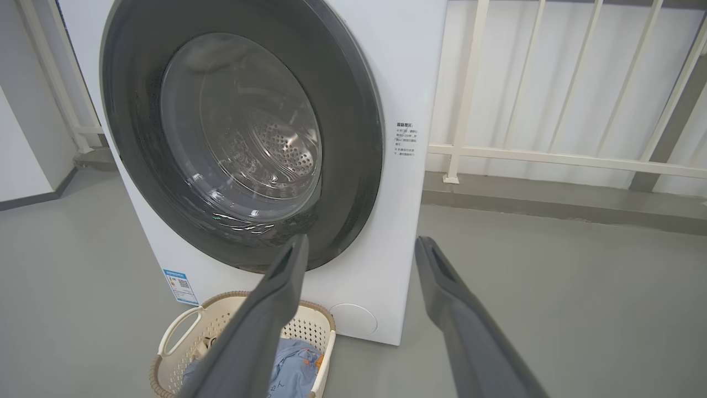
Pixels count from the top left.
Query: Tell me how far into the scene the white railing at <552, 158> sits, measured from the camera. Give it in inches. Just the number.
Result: 42
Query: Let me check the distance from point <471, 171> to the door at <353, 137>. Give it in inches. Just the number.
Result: 41
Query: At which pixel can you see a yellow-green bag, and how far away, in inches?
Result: Not in frame.
